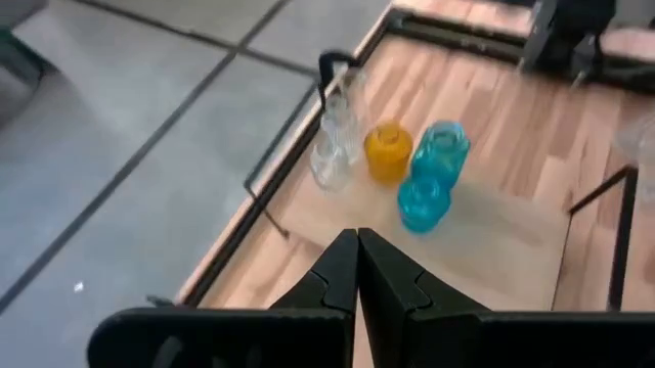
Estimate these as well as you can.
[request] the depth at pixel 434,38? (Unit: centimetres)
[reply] 75.4 cm
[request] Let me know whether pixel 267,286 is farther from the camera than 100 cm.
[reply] No
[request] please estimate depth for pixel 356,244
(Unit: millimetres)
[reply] 90 mm
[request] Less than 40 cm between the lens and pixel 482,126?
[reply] No
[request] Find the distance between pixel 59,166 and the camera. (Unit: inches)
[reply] 74.4 in
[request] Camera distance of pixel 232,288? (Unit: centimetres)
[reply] 54.6 cm
